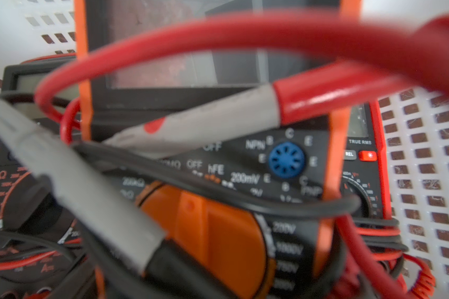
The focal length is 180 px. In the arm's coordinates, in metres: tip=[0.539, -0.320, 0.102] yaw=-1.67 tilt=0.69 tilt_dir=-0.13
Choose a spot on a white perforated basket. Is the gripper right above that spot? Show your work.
White perforated basket: at (14, 21)
Spot straight below the gripper: (202, 232)
Gap right in the image ≈ -0.132 m
Gap up in the image ≈ 0.133 m
Image right, in the arm's axes = (cos(yaw), sin(yaw)) = (cos(-1.67), sin(-1.67)) = (-0.099, -0.995)
Image up, in the arm's axes = (-sin(yaw), cos(yaw)) = (0.995, -0.099)
Move = gap right * image right + gap up * image up = -0.132 * (-0.099, -0.995) + 0.133 * (0.995, -0.099) = (0.145, 0.118) m
New position = tip + move = (0.539, -0.320) + (0.145, 0.118) = (0.684, -0.202) m
Length of the move = sqrt(0.145^2 + 0.118^2) = 0.187 m
Lined up (within 0.02 m)? 0.187 >= 0.02, so no
